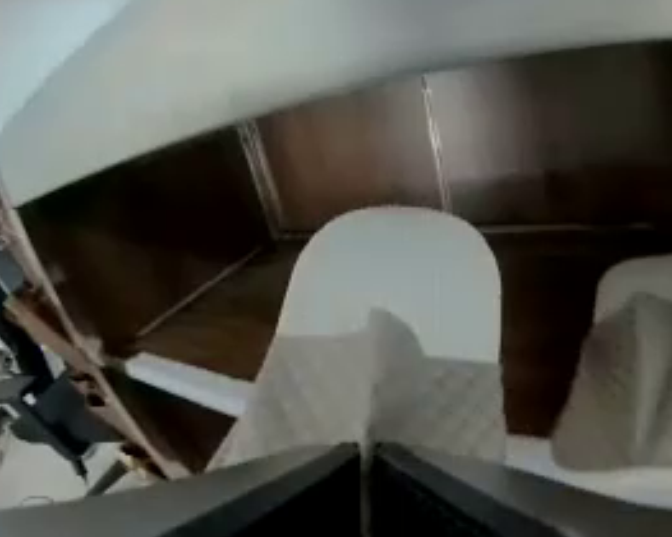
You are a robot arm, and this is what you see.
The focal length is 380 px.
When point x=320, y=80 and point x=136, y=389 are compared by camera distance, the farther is point x=136, y=389.
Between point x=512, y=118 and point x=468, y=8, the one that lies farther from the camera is point x=512, y=118.
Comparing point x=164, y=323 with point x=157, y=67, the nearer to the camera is point x=157, y=67.
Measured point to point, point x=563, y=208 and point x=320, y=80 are 48.0 cm apart.
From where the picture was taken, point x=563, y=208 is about 48.6 cm away.
